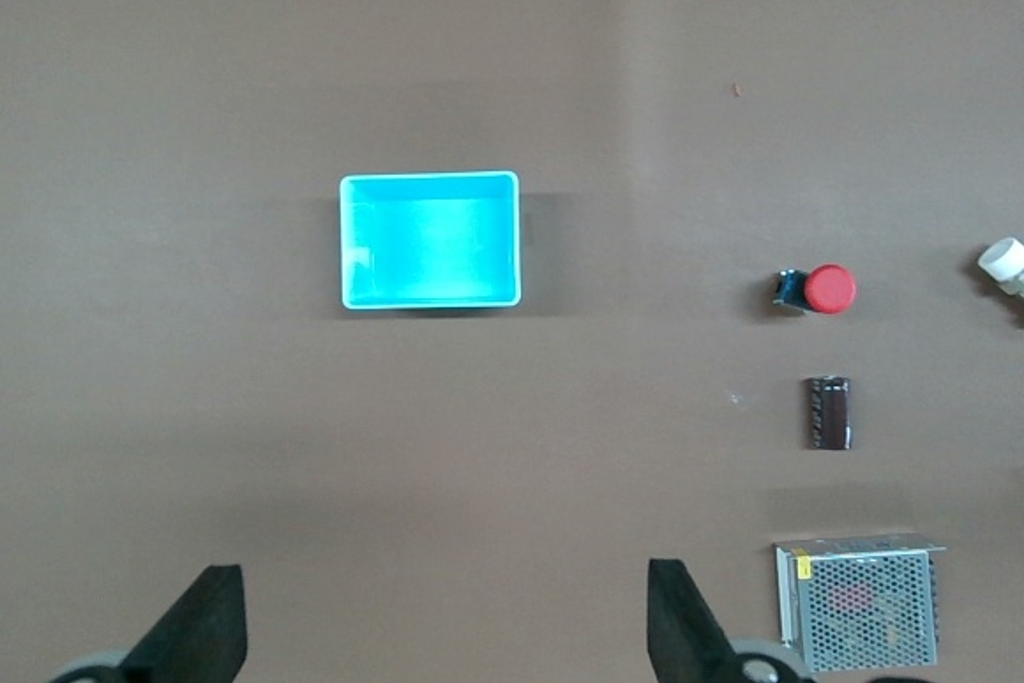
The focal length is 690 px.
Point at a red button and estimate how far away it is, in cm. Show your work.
Position in the image: (830, 286)
Edge pixels: (804, 289), (855, 289)
Apparent size = 855 - 804 = 51 px
True size ~ 3.9 cm
Depth = focal length * true size / apparent size = 690 * 3.9 / 51 = 52.8 cm
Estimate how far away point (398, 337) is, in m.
0.62
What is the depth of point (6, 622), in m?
0.64
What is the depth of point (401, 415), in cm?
62.2
